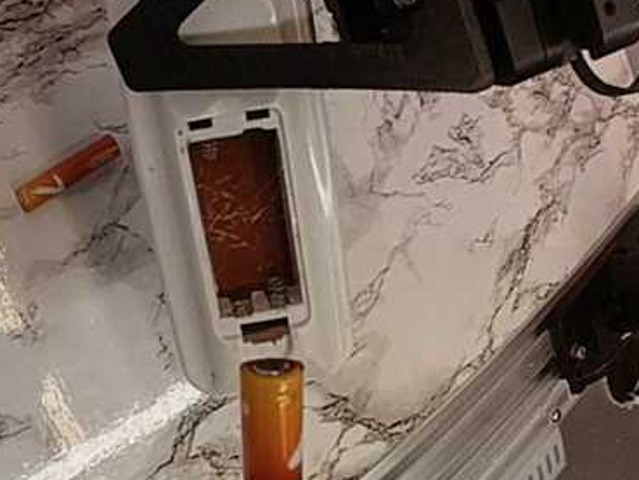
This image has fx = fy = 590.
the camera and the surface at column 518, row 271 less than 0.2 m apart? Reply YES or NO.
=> NO
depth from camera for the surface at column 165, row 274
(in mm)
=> Its depth is about 145 mm.
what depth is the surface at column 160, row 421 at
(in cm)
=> 22.4 cm from the camera.
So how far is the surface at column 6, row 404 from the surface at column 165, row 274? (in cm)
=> Somewhere around 10.3 cm.
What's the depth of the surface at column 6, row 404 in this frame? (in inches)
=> Close to 7.5 in.
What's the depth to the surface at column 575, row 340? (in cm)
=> The surface at column 575, row 340 sits about 38.2 cm away.
